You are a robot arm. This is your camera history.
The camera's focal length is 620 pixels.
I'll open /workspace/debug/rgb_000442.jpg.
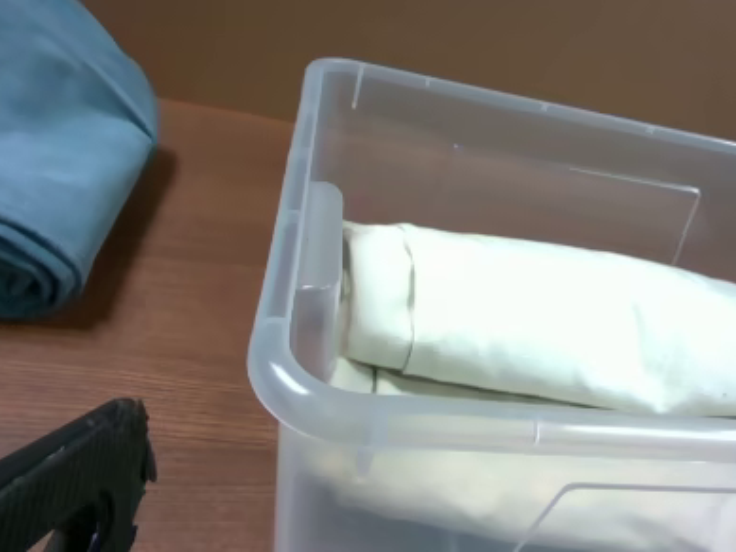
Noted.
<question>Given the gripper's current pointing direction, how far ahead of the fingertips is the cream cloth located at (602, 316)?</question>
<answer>Around 19.5 cm</answer>
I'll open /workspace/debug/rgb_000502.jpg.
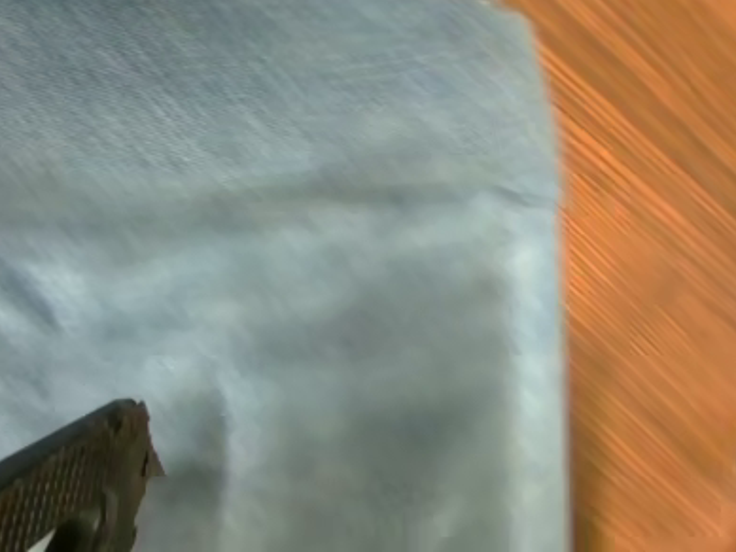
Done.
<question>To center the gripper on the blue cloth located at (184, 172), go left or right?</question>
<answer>Left</answer>
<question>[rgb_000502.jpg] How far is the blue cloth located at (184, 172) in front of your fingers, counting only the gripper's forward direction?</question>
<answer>Around 9.9 cm</answer>
